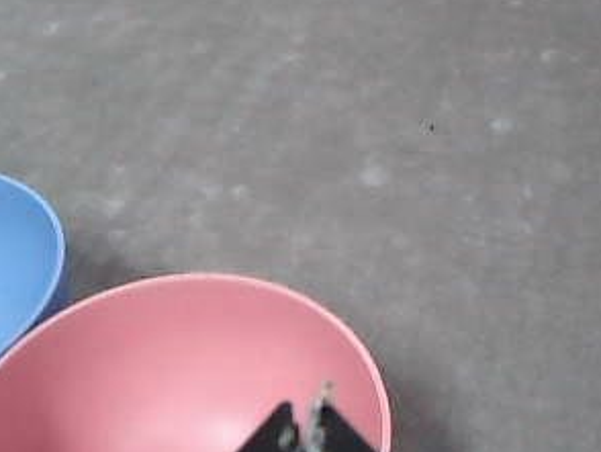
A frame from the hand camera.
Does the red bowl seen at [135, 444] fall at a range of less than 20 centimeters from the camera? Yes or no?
No.
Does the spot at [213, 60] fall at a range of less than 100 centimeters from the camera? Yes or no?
Yes.
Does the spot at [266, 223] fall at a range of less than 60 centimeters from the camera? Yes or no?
Yes.
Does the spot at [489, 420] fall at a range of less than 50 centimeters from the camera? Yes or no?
Yes.
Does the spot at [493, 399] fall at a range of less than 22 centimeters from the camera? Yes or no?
No.
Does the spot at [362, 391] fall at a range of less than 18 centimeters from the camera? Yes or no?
No.
